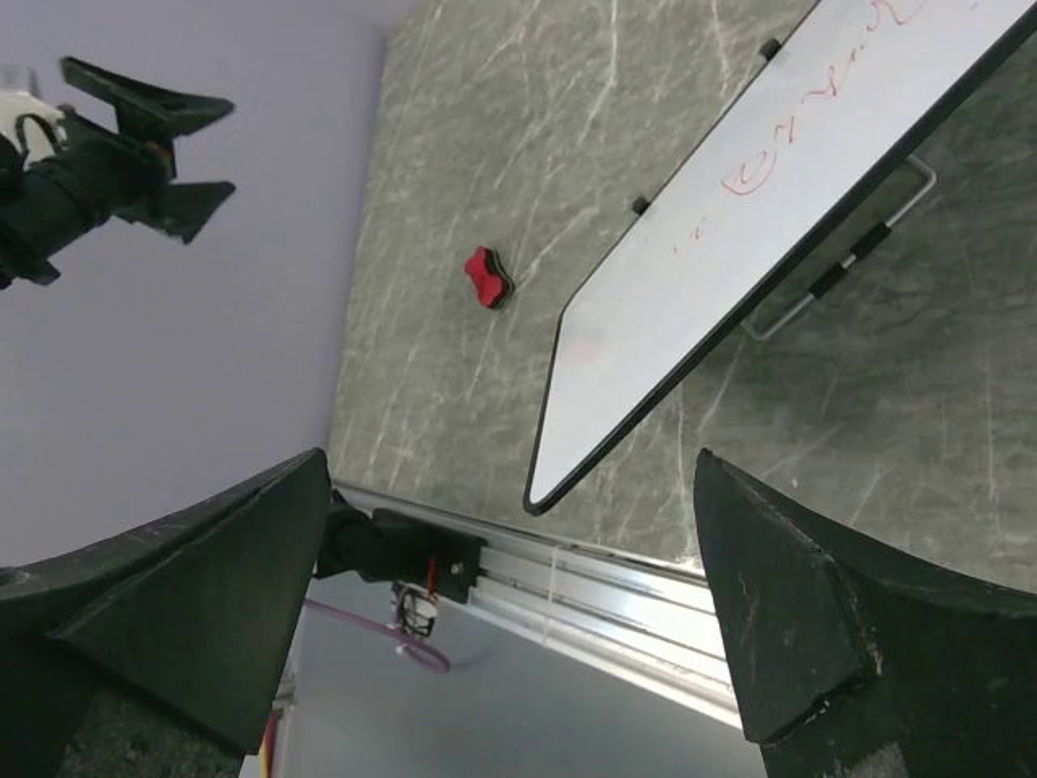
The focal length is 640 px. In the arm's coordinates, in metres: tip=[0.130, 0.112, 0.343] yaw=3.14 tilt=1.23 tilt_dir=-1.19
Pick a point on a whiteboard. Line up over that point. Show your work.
Whiteboard: at (869, 73)
Where the gripper would land: (938, 489)
Error right in the image ≈ 0.032 m (as if seen from straight overhead; perspective puts the point's pixel left of the landing spot)
Error up in the image ≈ 0.184 m
Image right, in the arm's axes = (cos(yaw), sin(yaw)) = (cos(3.14), sin(3.14)) = (-1.000, 0.002)
Image up, in the arm's axes = (-sin(yaw), cos(yaw)) = (-0.002, -1.000)
Move = error right × image right + error up × image up = 0.032 × (-1.000, 0.002) + 0.184 × (-0.002, -1.000) = (-0.032, -0.184) m
New position = tip + move = (0.130, 0.112) + (-0.032, -0.184) = (0.098, -0.072) m
Distance to move = √((-0.032)² + (-0.184)²) = 0.187 m
Lined up before the move (within 0.02 m)? 0.187 ≥ 0.02, so no
